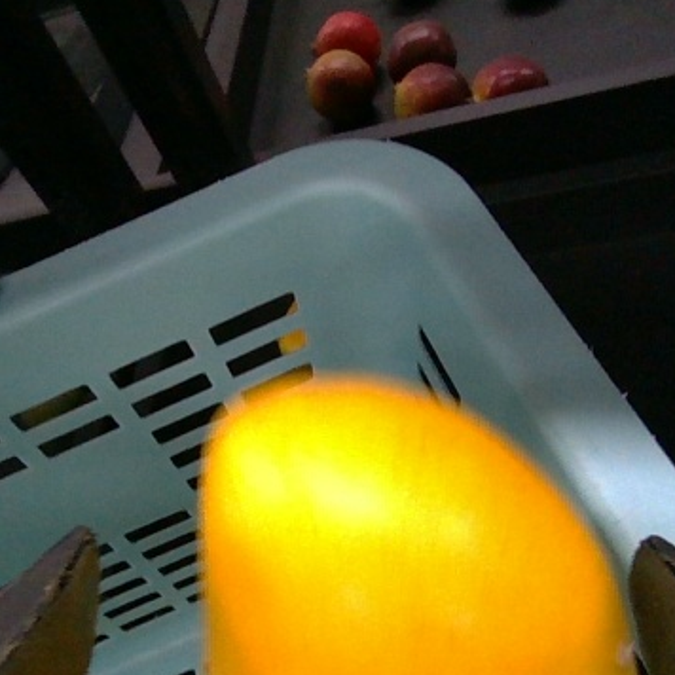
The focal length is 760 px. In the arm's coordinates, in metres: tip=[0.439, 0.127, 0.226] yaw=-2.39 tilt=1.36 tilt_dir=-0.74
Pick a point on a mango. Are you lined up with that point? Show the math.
Mango: pixel (416, 628)
Where the gripper would land if lowered straight down: (361, 559)
Gap right in the image ≈ 0.007 m
Gap up in the image ≈ -0.013 m
Image right, in the arm's axes = (cos(yaw), sin(yaw)) = (cos(-2.39), sin(-2.39)) = (-0.731, -0.683)
Image up, in the arm's axes = (-sin(yaw), cos(yaw)) = (0.683, -0.731)
Move = gap right * image right + gap up * image up = 0.007 * (-0.731, -0.683) + (-0.013) * (0.683, -0.731) = (-0.014, 0.005) m
New position = tip + move = (0.439, 0.127) + (-0.014, 0.005) = (0.425, 0.132) m
Distance to move = sqrt((-0.014)^2 + 0.005^2) = 0.015 m
Lined up (within 0.02 m)? 0.015 < 0.02, so yes
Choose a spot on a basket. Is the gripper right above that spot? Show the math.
Basket: pixel (167, 285)
Where the gripper would land if lowered straight down: (361, 559)
Gap right in the image ≈ -0.049 m
Gap up in the image ≈ 0.101 m
Image right, in the arm's axes = (cos(yaw), sin(yaw)) = (cos(-2.39), sin(-2.39)) = (-0.731, -0.683)
Image up, in the arm's axes = (-sin(yaw), cos(yaw)) = (0.683, -0.731)
Move = gap right * image right + gap up * image up = -0.049 * (-0.731, -0.683) + 0.101 * (0.683, -0.731) = (0.105, -0.040) m
New position = tip + move = (0.439, 0.127) + (0.105, -0.040) = (0.544, 0.087) m
Distance to move = sqrt(0.105^2 + (-0.040)^2) = 0.112 m
Lined up (within 0.02 m)? 0.112 >= 0.02, so no
